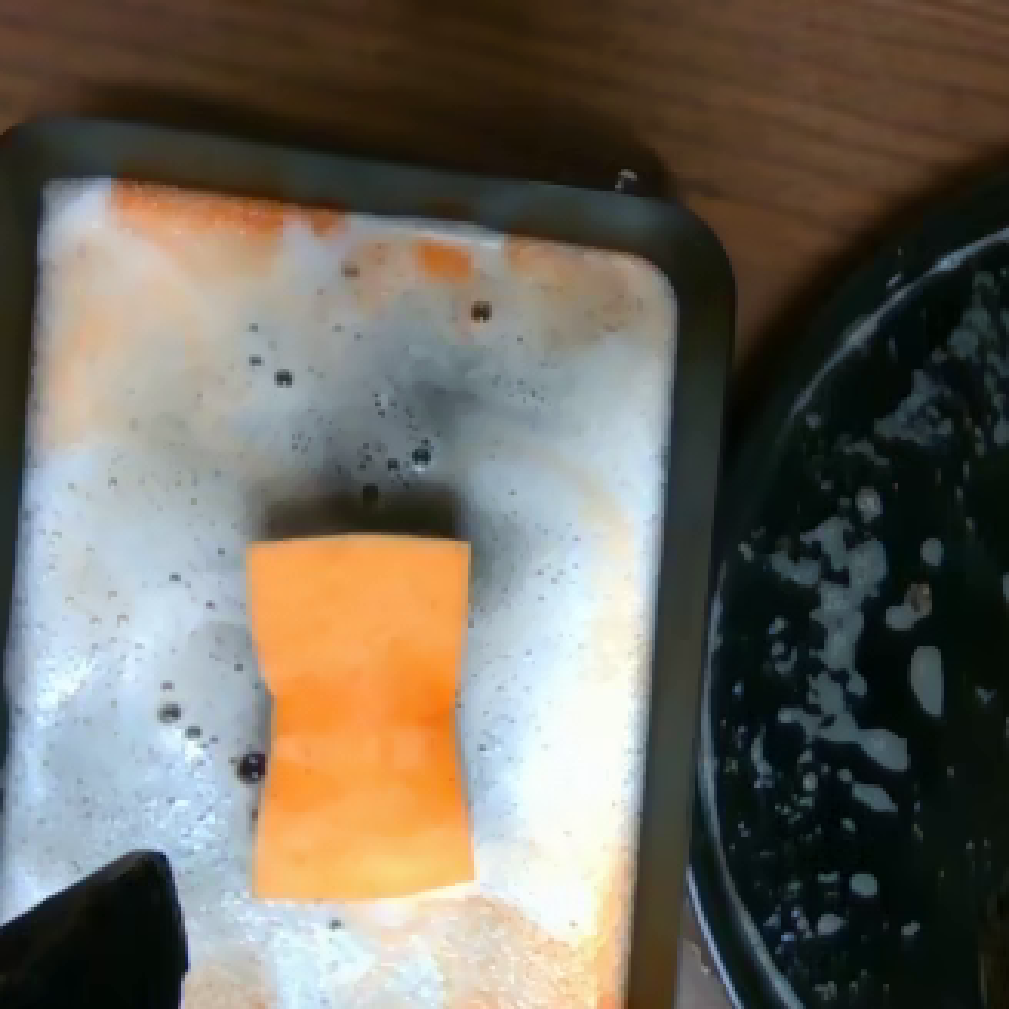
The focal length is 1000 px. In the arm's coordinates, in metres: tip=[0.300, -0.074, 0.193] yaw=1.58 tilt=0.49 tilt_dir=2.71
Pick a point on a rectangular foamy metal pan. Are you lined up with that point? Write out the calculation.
Rectangular foamy metal pan: pixel (275, 358)
Going straight down, the gripper lands at: (434, 676)
Error right in the picture: about -0.041 m
Error up in the picture: about 0.084 m
Picture right, in the arm's axes = (cos(yaw), sin(yaw)) = (cos(1.58), sin(1.58)) = (-0.009, 1.000)
Picture up, in the arm's axes = (-sin(yaw), cos(yaw)) = (-1.000, -0.009)
Move = error right * picture right + error up * picture up = -0.041 * (-0.009, 1.000) + 0.084 * (-1.000, -0.009) = (-0.084, -0.042) m
New position = tip + move = (0.300, -0.074) + (-0.084, -0.042) = (0.216, -0.116) m
Distance to move = sqrt((-0.084)^2 + (-0.042)^2) = 0.094 m
Lined up (within 0.02 m)? 0.094 >= 0.02, so no
